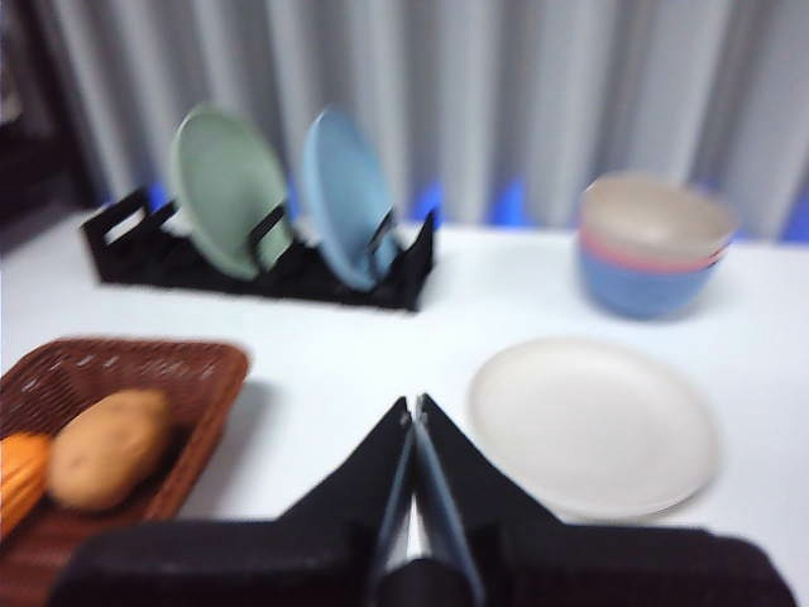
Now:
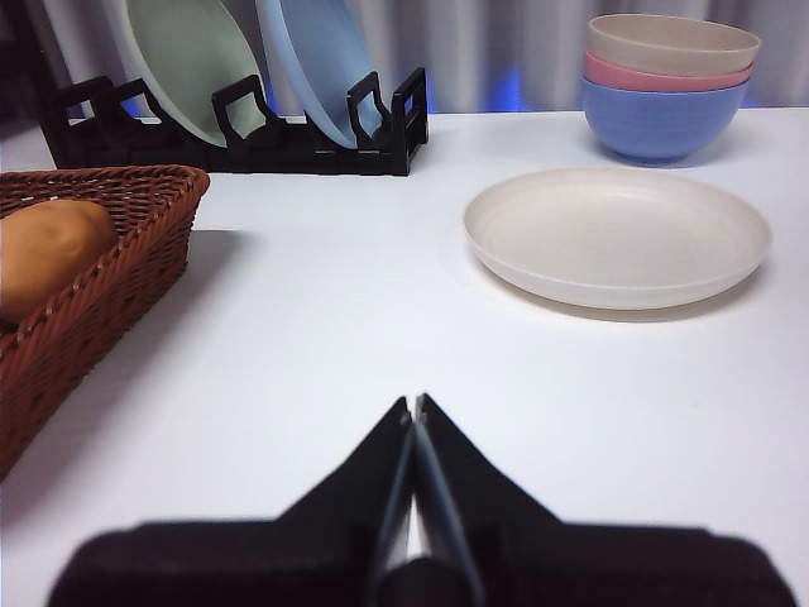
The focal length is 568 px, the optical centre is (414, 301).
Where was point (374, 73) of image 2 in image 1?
[391, 212]
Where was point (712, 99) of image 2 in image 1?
[688, 277]
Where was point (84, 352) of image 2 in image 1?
hidden
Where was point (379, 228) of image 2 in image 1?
[393, 383]
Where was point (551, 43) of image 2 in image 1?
[550, 174]
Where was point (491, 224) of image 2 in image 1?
[491, 395]
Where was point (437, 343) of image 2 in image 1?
hidden
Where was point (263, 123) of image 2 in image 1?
[285, 247]
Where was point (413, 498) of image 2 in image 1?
on the gripper
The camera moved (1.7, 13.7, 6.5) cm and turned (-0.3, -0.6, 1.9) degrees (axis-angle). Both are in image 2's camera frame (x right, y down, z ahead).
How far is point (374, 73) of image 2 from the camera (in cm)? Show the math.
Match in image 1: (391, 212)
Lens distortion: small
With the camera's turn undone = (391, 212) rotated by (0.3, 0.6, -1.9) degrees = (394, 210)
Disparity in y = 210 - 73 = 137 px
Pixels from centre = 210 - 301 = -91 px
Depth = (focal length * move down - pixels from centre * move ahead) / disparity = (568 * 13.7 - (-91) * 6.5) / 137 = (7781.6 - (-591.5)) / 137 = 8373.1 / 137 = 61.1 cm
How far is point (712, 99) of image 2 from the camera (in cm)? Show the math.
Match in image 1: (688, 277)
Lens distortion: small
With the camera's turn undone = (688, 277) rotated by (0.3, 0.6, -1.9) degrees = (694, 265)
Disparity in y = 265 - 99 = 166 px
Pixels from centre = 265 - 301 = -36 px
Depth = (focal length * move down - pixels from centre * move ahead) / disparity = (568 * 13.7 - (-36) * 6.5) / 166 = (7781.6 - (-234)) / 166 = 8015.6 / 166 = 48.3 cm
